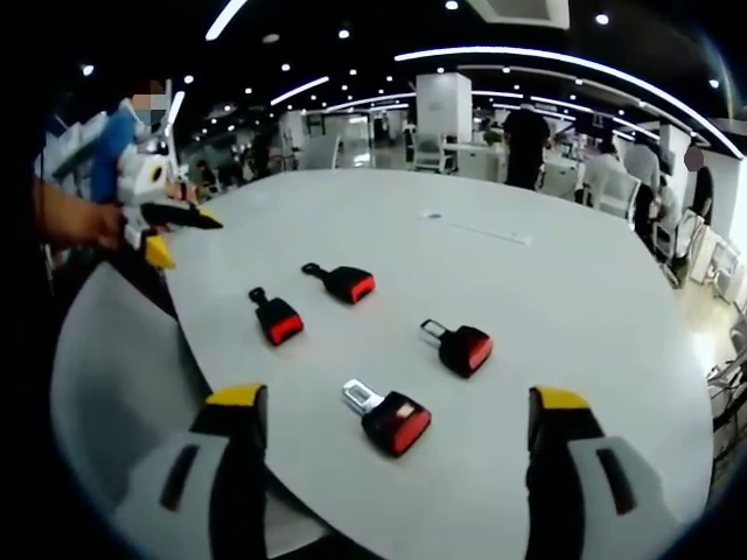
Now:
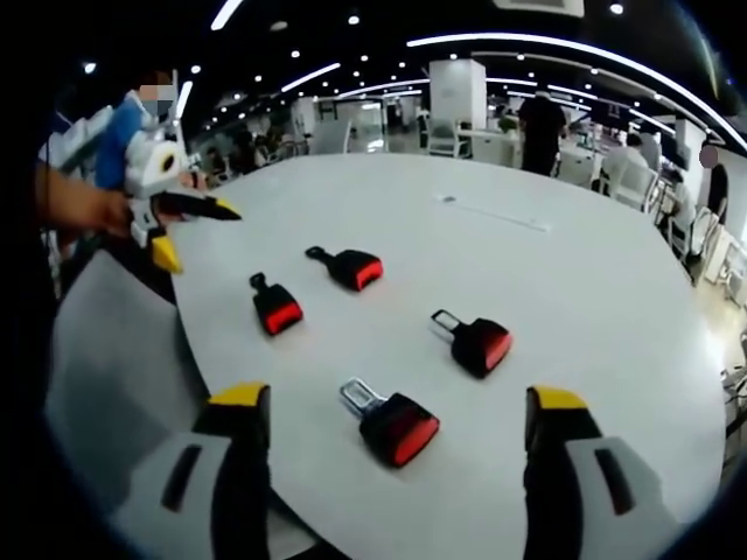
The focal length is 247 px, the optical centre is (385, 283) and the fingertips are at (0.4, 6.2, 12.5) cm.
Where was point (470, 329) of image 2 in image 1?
[456, 335]
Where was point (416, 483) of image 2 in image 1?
[412, 470]
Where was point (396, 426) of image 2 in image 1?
[393, 420]
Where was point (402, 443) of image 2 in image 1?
[399, 435]
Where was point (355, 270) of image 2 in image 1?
[350, 284]
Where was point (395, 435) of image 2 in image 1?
[392, 428]
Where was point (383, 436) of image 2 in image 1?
[382, 430]
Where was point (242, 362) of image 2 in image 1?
[247, 370]
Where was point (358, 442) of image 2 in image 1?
[360, 436]
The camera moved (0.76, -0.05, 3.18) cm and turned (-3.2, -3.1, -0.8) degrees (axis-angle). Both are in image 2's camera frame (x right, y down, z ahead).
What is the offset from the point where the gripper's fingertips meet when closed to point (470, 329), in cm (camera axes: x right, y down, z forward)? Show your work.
In image 1: (456, 335)
Lens distortion: small
Without the rotation = (456, 335) rotated by (3.2, 3.1, 0.8) degrees = (469, 323)
Disparity in y = 323 − 329 = -6 px, too small to triangulate
Depth ≈ 22.7 cm
Right of the camera ≈ 8.3 cm
Down from the camera ≈ 4.5 cm
From the fingertips = (right, down, depth) − fingertips = (8.3, 4.5, 22.7) − (0.4, 6.2, 12.5) = (7.9, -1.7, 10.2) cm
Would closing now pinch that exact spot? no
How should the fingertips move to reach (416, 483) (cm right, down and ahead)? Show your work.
In image 1: (412, 470)
Lens distortion: too large to triangulate
Depth ≈ 14.2 cm
Right of the camera ≈ 2.3 cm
Down from the camera ≈ 15.4 cm
From the fingertips = (right, down, depth) − fingertips = (2.3, 15.4, 14.2) − (0.4, 6.2, 12.5) = (1.9, 9.2, 1.7) cm
Would closing now pinch that exact spot? no
